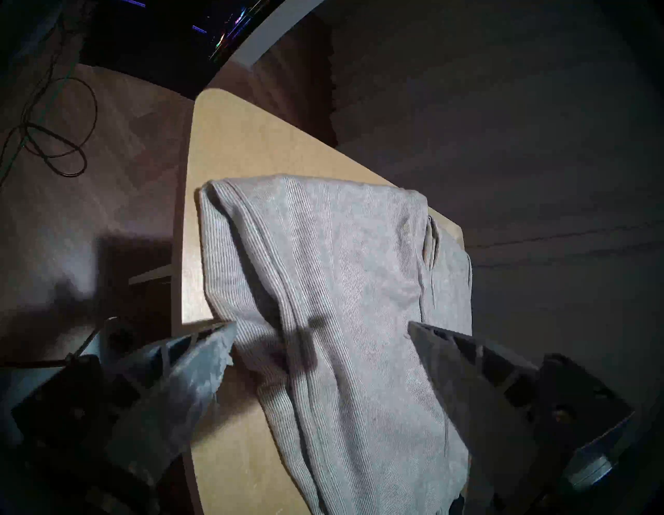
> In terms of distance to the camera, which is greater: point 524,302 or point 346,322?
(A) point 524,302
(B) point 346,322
A
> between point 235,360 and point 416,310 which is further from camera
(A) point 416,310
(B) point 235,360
A
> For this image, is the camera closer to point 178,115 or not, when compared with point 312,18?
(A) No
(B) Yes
B
